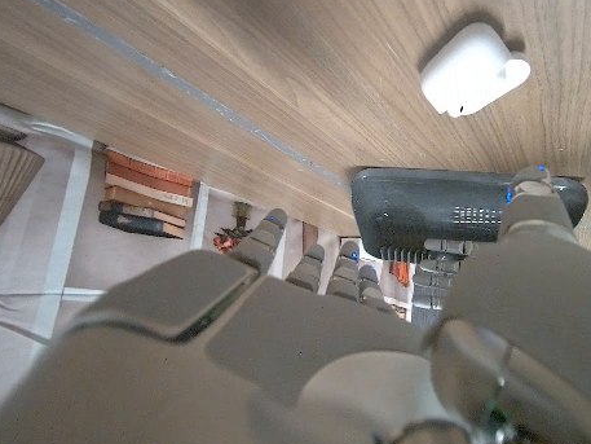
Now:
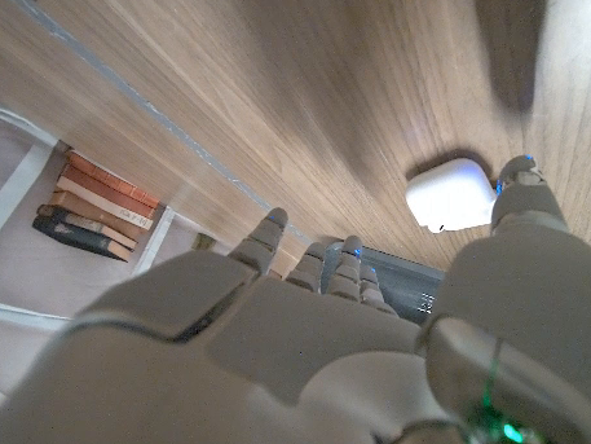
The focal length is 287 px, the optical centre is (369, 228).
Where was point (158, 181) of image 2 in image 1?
[187, 156]
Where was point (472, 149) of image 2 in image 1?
[480, 9]
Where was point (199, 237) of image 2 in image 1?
[236, 205]
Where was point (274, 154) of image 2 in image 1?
[288, 87]
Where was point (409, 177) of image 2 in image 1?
[421, 68]
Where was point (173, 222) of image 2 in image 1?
[210, 195]
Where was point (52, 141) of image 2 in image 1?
[89, 143]
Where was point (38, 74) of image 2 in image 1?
[62, 72]
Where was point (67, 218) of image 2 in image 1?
[123, 209]
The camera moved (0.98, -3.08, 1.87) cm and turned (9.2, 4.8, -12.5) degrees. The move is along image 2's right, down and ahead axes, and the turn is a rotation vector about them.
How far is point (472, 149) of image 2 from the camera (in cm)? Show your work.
Match in image 1: (480, 9)
Lens distortion: small, but non-square pixels can throw off triangulation
Depth by eye ≈ 17.1 cm
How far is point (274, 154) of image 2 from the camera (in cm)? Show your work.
Match in image 1: (288, 87)
Lens distortion: small, but non-square pixels can throw off triangulation
Depth by eye ≈ 24.3 cm
